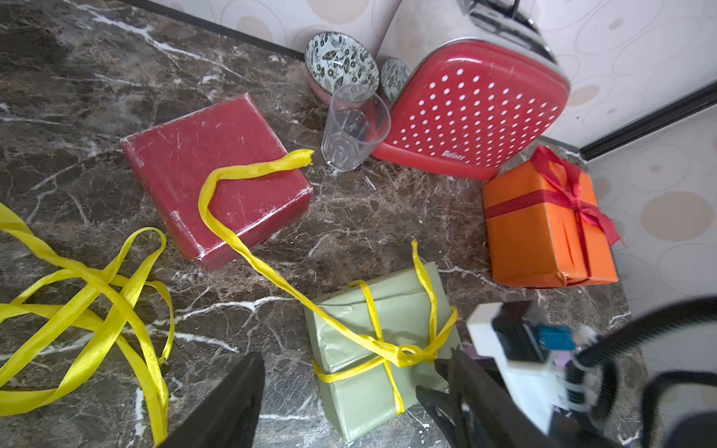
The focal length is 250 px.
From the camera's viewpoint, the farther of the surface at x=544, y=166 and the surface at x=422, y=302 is the surface at x=544, y=166.
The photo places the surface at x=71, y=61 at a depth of 301 millimetres.
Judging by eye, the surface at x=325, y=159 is 382 millimetres from the camera.
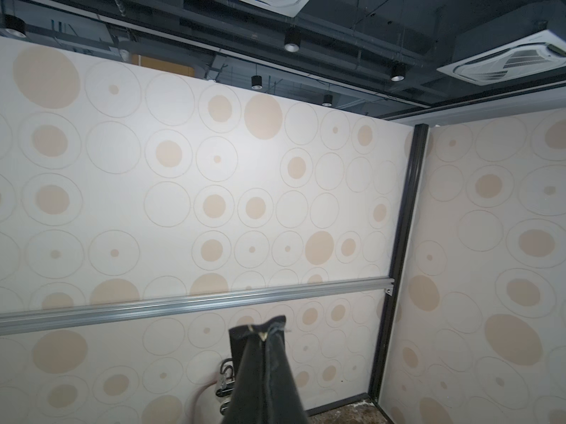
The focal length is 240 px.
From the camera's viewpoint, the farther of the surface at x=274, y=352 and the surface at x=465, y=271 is the surface at x=465, y=271.
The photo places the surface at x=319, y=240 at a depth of 759 millimetres.
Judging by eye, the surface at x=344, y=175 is 754 millimetres from the camera.
